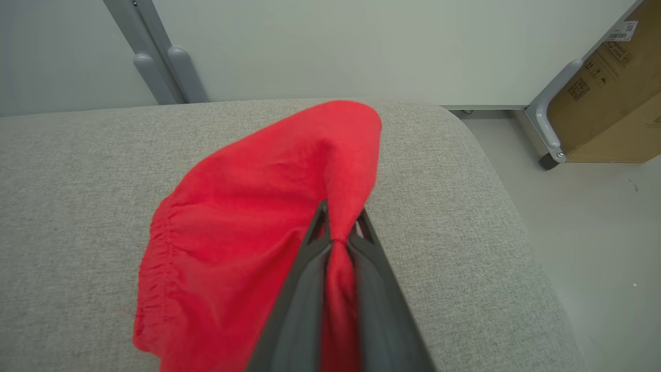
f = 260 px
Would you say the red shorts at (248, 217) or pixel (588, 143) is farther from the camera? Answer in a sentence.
When the red shorts at (248, 217) and pixel (588, 143) are compared by camera distance, the farther is pixel (588, 143).
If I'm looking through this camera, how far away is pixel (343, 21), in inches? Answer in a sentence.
Relative to the camera, pixel (343, 21) sits at a depth of 17.7 inches.
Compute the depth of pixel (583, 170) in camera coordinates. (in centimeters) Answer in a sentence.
The z-distance from the camera to pixel (583, 170) is 65.7 centimeters.
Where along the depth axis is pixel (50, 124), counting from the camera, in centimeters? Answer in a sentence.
The distance between the lens and pixel (50, 124) is 22.7 centimeters.
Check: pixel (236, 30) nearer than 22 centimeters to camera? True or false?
False.
